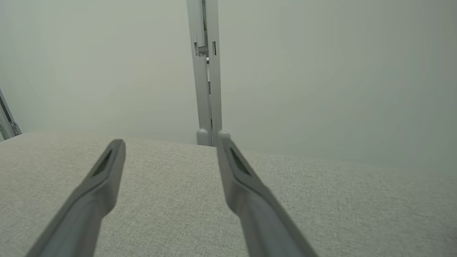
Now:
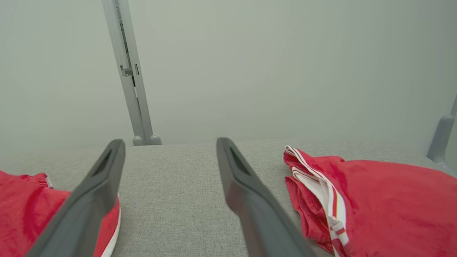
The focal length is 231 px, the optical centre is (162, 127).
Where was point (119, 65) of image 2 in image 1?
[193, 41]
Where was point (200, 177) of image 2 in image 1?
[316, 225]
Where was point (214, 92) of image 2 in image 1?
[315, 85]
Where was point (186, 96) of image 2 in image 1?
[274, 86]
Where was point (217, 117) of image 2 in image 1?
[313, 119]
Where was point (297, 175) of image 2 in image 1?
out of view
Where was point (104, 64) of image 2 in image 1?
[175, 40]
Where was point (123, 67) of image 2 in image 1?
[197, 45]
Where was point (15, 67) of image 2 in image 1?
[82, 39]
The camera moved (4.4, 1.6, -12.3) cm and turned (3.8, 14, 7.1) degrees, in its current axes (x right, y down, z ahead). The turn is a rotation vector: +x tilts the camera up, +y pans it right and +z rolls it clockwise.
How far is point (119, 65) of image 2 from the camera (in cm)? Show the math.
Match in image 1: (193, 41)
Lens distortion: small
Without the rotation = (193, 41) rotated by (-3.8, -14, -7.1) degrees = (127, 58)
Shift in x = 127 - 119 = 8 px, too small to triangulate
Depth ≈ 78.4 cm
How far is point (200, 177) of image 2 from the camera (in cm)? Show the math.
Match in image 1: (316, 225)
Lens distortion: small
Without the rotation = (316, 225) rotated by (-3.8, -14, -7.1) degrees = (258, 215)
Shift in x = 258 - 200 = 58 px
Pixels from centre = 258 - 162 = 96 px
Depth = (focal length * move right - pixels from centre * move ahead) / shift = (231 * 4.4 - 96 * (-12.3)) / 58 = (1016.4 - (-1180.8)) / 58 = 2197.2 / 58 = 37.9 cm
